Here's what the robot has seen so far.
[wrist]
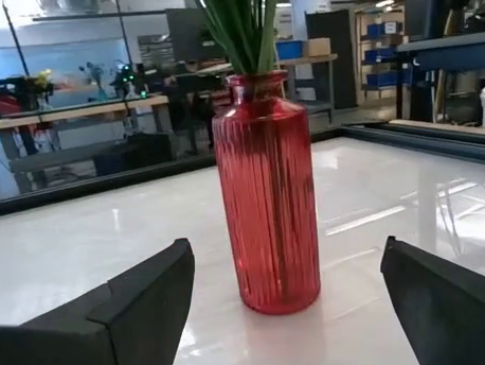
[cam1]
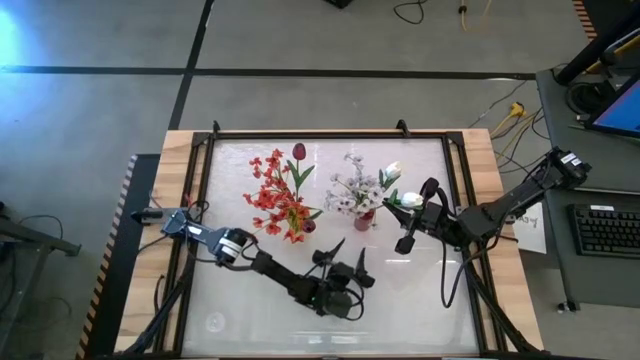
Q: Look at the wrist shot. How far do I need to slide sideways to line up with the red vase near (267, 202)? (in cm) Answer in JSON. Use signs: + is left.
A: {"left_cm": 0.6}
